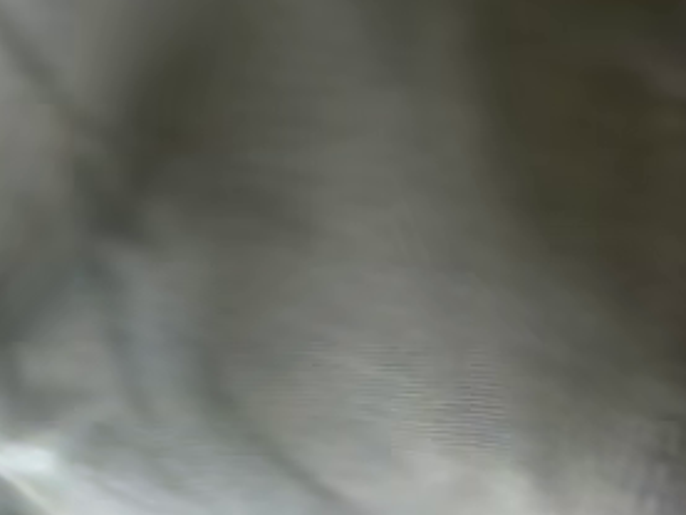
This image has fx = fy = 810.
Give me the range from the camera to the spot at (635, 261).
The camera is 8.7 cm from the spot at (635, 261).
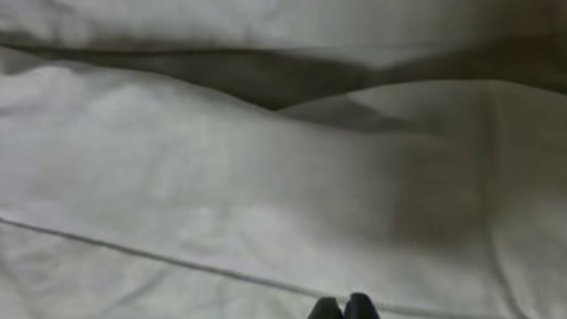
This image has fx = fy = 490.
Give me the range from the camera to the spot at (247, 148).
The camera is 18.5 cm from the spot at (247, 148).
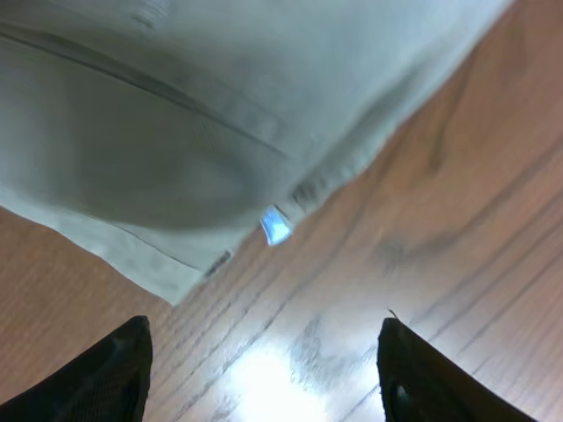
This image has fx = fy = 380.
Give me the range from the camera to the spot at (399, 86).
The camera is 20.6 cm from the spot at (399, 86).
